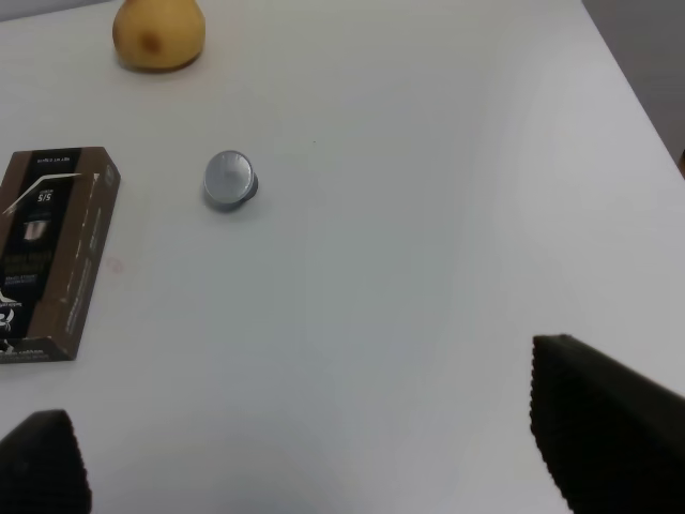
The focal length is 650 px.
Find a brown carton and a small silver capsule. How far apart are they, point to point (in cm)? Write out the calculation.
Brown carton: at (48, 252), depth ≈ 39.0 cm
Small silver capsule: at (230, 178), depth ≈ 42.3 cm
Gap across the image ≈ 11.2 cm
Depth gap = 42.3 - 39.0 = 3.3 cm
Distance = √(gap across the image² + depth gap²) = √(11.2² + 3.3²) = 11.7 cm
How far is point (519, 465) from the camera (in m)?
0.326
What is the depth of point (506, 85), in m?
0.507
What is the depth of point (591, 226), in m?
0.417
